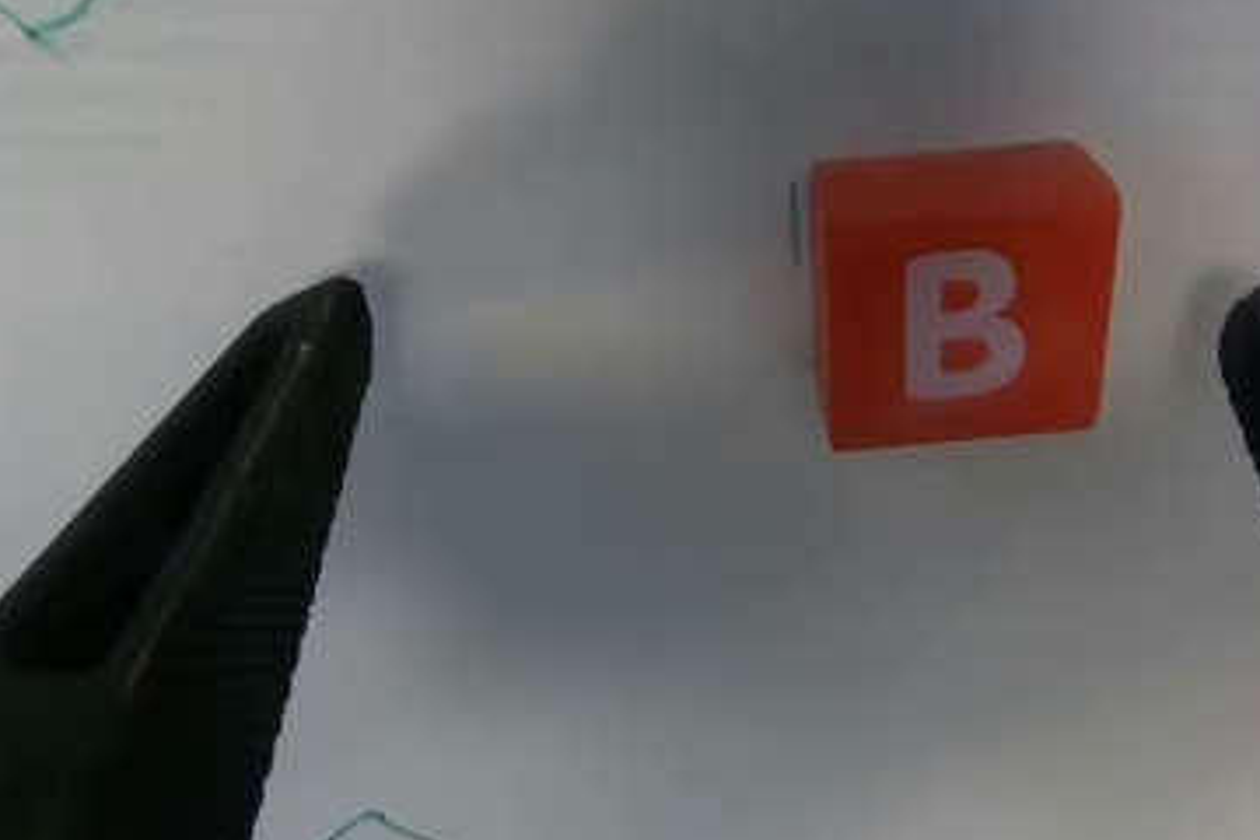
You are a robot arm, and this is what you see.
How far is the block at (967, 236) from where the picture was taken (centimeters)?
Along the camera's viewing axis, the block at (967, 236) is 11.2 cm out.
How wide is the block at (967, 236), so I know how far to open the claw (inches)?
The real-world width of the block at (967, 236) is close to 1.2 in.
